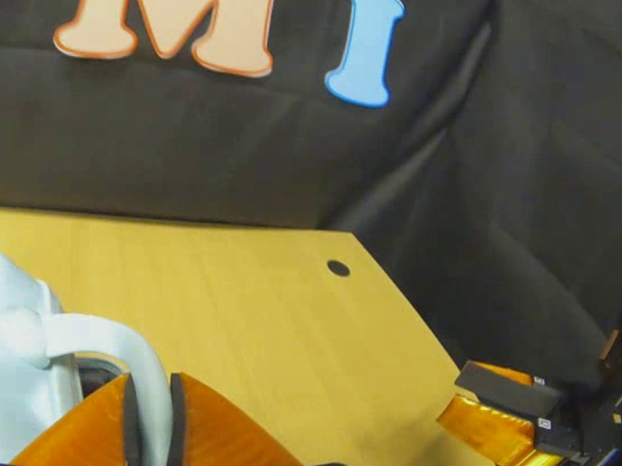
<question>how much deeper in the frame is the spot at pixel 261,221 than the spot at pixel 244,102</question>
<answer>8.6 inches</answer>
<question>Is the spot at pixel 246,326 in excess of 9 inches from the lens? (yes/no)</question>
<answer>yes</answer>
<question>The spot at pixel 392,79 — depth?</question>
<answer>28.0 inches</answer>
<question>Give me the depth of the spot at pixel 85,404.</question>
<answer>3.5 inches</answer>
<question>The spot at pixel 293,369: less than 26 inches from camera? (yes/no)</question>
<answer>yes</answer>
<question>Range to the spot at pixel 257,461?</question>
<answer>3.1 inches</answer>
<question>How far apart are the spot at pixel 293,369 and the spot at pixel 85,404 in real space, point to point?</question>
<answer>17.3 inches</answer>
